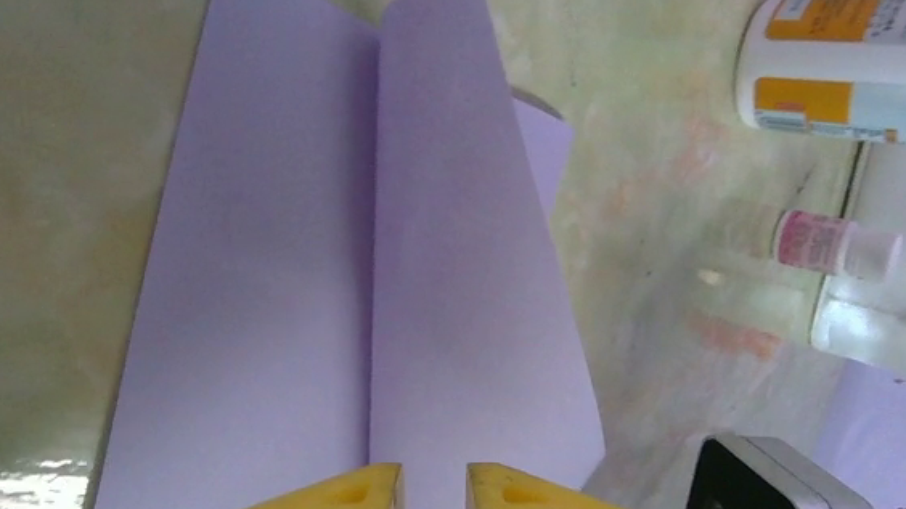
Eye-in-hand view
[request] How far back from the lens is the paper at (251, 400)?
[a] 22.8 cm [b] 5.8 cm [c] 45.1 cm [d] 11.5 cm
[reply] [d]
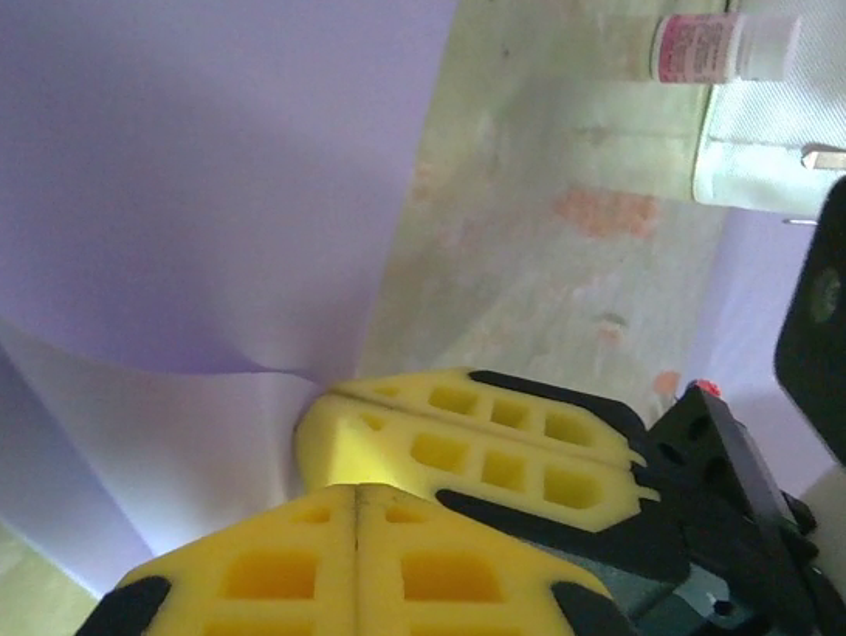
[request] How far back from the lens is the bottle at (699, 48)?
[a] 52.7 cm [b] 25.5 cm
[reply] [b]
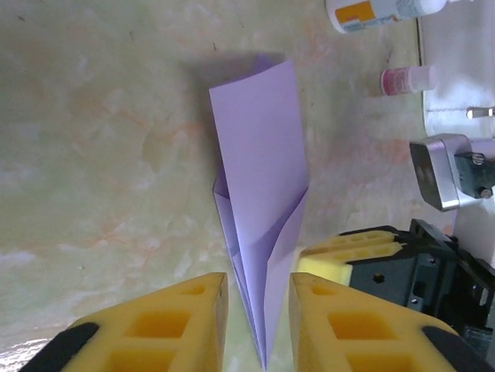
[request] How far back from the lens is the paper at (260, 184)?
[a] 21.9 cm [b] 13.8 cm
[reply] [a]
